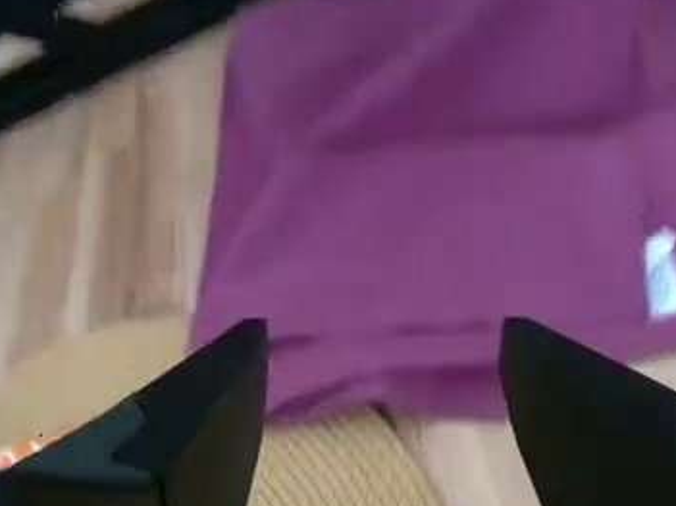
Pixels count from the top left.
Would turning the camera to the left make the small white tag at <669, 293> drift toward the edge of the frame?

Yes.

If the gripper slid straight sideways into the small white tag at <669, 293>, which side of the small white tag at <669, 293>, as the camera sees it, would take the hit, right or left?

Left.

